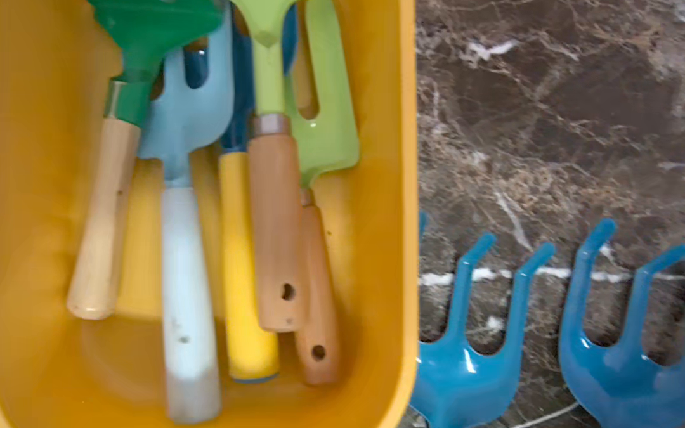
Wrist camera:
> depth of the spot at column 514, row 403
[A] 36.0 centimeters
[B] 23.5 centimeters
[B]
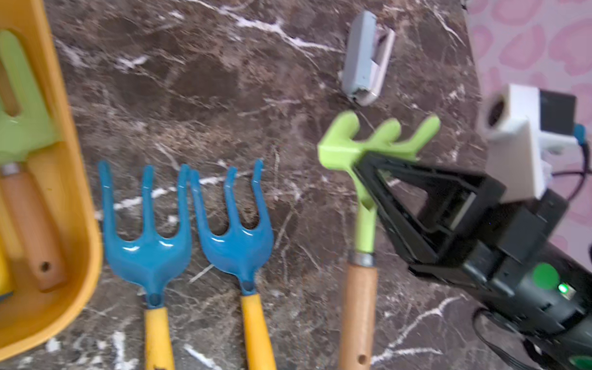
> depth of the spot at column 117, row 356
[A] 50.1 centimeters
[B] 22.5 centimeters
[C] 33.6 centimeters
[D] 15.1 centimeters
[B]
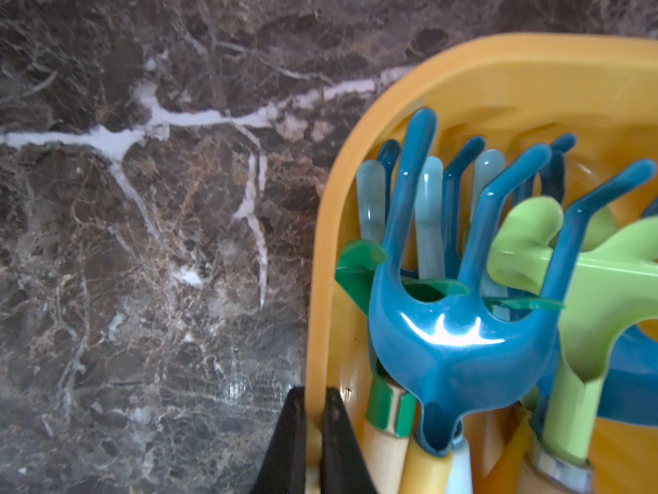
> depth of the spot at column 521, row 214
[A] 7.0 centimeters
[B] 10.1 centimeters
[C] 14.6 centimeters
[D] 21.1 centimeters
[B]
